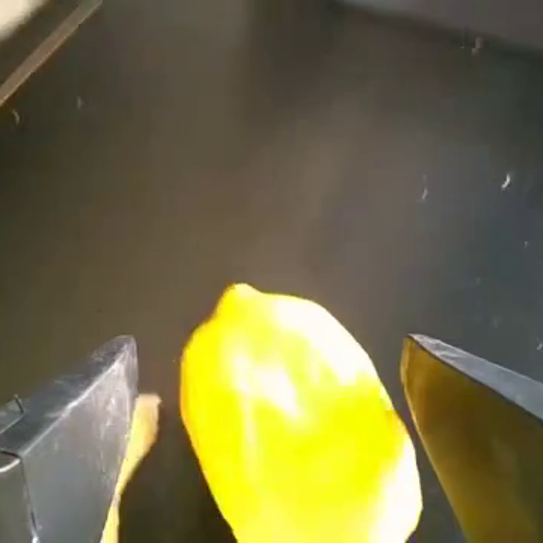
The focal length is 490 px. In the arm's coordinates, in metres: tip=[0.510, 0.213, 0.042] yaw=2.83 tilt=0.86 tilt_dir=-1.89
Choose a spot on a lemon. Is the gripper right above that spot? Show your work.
Lemon: pixel (299, 415)
Where the gripper would land: (280, 357)
Error right in the image ≈ 0.003 m
Error up in the image ≈ -0.014 m
Image right, in the arm's axes = (cos(yaw), sin(yaw)) = (cos(2.83), sin(2.83)) = (-0.952, 0.307)
Image up, in the arm's axes = (-sin(yaw), cos(yaw)) = (-0.307, -0.952)
Move = error right · image right + error up · image up = 0.003 · (-0.952, 0.307) + (-0.014) · (-0.307, -0.952) = (0.001, 0.014) m
New position = tip + move = (0.510, 0.213) + (0.001, 0.014) = (0.511, 0.227) m
Distance to move = √(0.001² + 0.014²) = 0.014 m
Lined up (within 0.02 m)? 0.014 < 0.02, so yes
